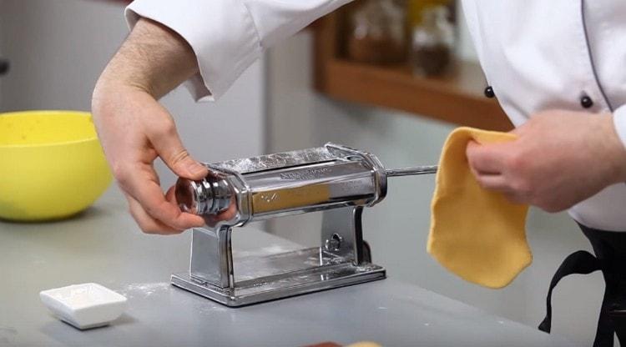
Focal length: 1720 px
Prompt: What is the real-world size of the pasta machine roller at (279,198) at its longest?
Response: 0.9 feet, roughly.

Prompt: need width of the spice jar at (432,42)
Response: I'd say 0.2 feet.

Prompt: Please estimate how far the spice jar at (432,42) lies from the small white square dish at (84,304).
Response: They're about 4.4 feet apart.

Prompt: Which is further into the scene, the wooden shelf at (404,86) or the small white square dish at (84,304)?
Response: It's the wooden shelf.

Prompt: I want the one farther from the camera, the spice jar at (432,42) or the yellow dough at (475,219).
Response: The farther one is the spice jar.

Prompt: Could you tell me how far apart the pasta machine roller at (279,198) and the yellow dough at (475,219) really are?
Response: Around 0.6 feet.

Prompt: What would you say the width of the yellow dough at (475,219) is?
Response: That'd be about 0.3 feet.

